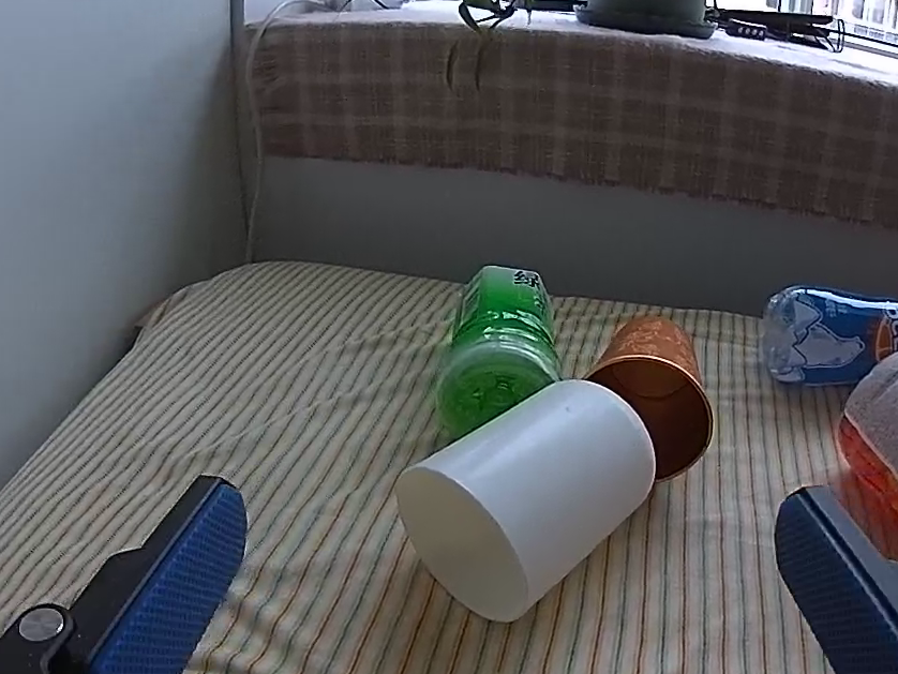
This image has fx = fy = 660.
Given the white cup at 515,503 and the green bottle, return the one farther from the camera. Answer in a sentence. Between the white cup at 515,503 and the green bottle, the one lying at greater depth is the green bottle.
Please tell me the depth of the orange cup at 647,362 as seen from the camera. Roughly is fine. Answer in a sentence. The orange cup at 647,362 has a depth from the camera of 306 mm.
